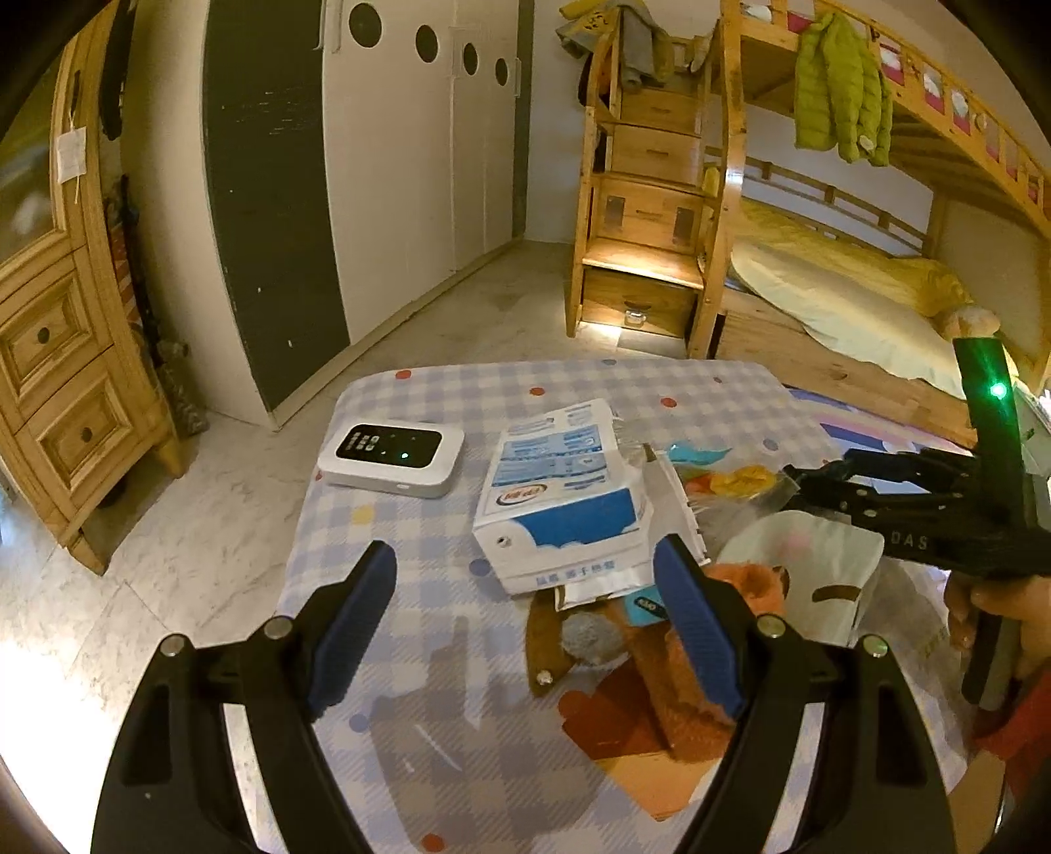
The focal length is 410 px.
From the image, the width of the flattened blue-and-white milk carton is estimated at 7 centimeters.
The blue checked tablecloth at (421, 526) is at a depth of 23 centimeters.
A string stretched from the flattened blue-and-white milk carton at (559, 500) to the blue checked tablecloth would measure 11 centimeters.
